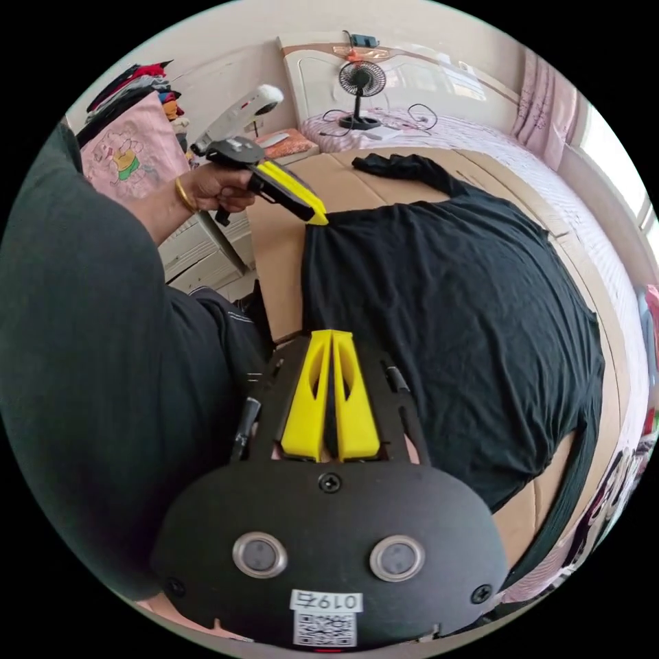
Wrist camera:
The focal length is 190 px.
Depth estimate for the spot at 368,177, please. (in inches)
14.6

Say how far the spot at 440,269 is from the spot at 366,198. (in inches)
8.9

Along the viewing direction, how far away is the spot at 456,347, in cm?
21.1

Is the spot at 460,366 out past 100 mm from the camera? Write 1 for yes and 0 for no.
1

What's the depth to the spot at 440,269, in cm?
24.7

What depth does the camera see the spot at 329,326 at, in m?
0.242

